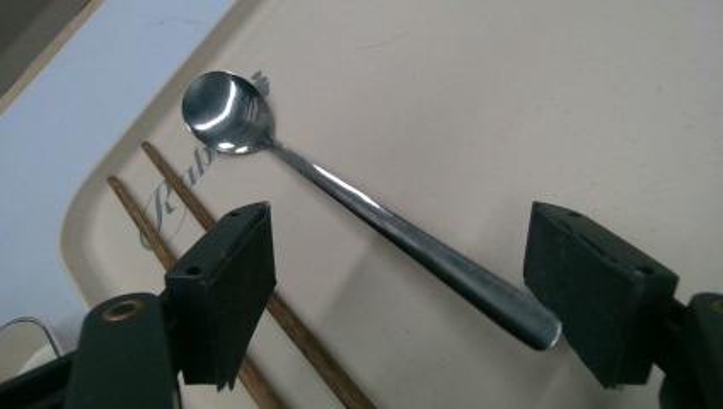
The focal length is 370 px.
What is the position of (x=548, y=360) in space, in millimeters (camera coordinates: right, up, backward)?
(51, -43, -101)

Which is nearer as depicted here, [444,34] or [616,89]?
[616,89]

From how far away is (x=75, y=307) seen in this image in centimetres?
17.7

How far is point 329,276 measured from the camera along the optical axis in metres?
0.133

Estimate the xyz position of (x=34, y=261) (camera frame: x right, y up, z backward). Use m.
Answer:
(-0.181, -0.032, -0.203)

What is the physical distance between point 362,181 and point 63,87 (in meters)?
0.265

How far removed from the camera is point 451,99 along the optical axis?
0.143 metres

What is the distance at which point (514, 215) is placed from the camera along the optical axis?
0.118m

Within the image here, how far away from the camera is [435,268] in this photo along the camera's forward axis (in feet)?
0.391

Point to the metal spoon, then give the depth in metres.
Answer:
[367, 212], 0.137 metres

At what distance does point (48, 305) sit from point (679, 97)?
0.919ft

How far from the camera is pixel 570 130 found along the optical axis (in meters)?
0.122

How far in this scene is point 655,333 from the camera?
6.4 cm

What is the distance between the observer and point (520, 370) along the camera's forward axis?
0.334ft

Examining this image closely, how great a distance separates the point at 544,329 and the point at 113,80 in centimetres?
28.8

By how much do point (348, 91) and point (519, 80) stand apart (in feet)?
0.229

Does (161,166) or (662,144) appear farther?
(161,166)

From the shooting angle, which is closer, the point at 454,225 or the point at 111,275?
the point at 454,225
